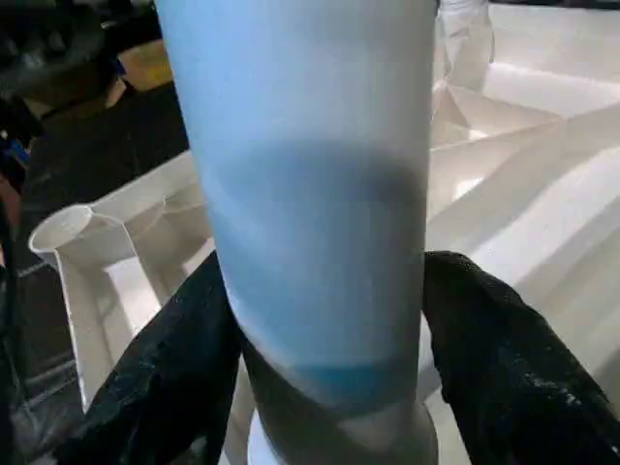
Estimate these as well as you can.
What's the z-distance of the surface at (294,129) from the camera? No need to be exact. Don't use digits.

five centimetres

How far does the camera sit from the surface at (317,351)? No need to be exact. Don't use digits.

seven centimetres

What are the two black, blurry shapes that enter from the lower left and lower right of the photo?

They are the fingers of the gripper.

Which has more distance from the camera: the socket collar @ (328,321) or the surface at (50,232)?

the surface at (50,232)

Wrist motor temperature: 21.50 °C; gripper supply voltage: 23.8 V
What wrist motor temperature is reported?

21.50 °C

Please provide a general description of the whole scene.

A smooth white cylinder stands upright in the centre, between two black gripper fingers. Behind it is a large off-white structure with raised ribs and open compartments. The background at the upper left is dark and cluttered, with a yellowish-brown item visible.

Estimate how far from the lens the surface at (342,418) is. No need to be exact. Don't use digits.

eight centimetres

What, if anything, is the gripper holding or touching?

A smooth white cylindrical piece

